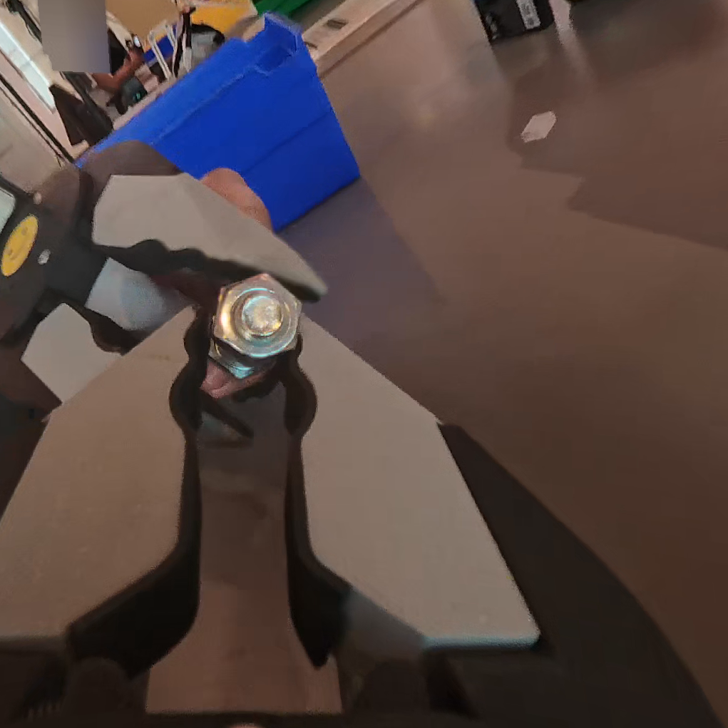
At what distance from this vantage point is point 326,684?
0.559 feet

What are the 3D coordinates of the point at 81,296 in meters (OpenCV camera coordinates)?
(-0.103, -0.024, 0.190)

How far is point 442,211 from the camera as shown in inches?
12.94

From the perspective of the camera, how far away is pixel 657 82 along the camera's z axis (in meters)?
0.31

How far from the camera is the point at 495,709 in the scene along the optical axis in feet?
0.20

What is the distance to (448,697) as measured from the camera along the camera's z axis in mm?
64

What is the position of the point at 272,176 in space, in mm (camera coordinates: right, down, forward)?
(-67, -129, 390)

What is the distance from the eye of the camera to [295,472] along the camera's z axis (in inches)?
3.37

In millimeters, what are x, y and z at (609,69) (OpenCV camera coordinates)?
(125, -159, 346)

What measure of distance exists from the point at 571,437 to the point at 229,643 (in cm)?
13.1

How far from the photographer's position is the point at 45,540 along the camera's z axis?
0.219ft

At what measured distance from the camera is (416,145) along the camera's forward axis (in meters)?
0.40

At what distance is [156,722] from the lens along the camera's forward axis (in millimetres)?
49
